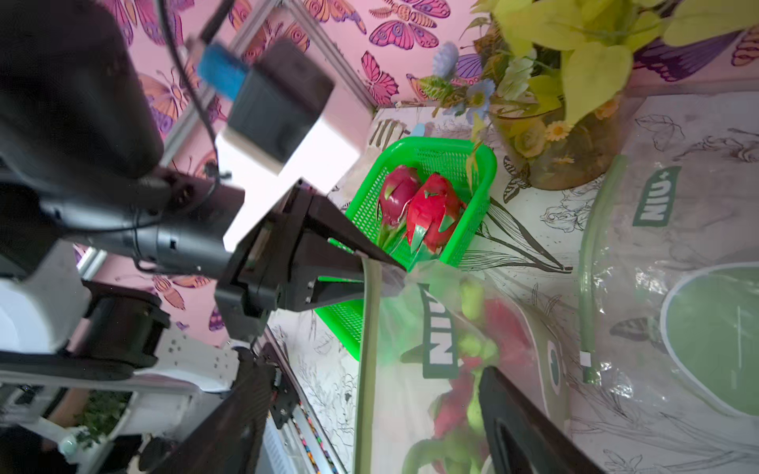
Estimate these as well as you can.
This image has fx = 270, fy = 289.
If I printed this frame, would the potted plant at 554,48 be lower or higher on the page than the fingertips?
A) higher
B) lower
A)
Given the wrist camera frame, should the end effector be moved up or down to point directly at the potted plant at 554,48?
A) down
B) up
B)
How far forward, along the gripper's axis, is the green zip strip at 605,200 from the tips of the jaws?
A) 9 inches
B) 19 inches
A)
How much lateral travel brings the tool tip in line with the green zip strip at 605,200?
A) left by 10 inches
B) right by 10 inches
B)
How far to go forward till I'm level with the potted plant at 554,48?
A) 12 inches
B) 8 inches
B)
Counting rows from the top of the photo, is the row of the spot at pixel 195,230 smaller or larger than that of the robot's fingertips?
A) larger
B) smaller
B)
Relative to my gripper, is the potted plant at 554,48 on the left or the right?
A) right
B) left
A)
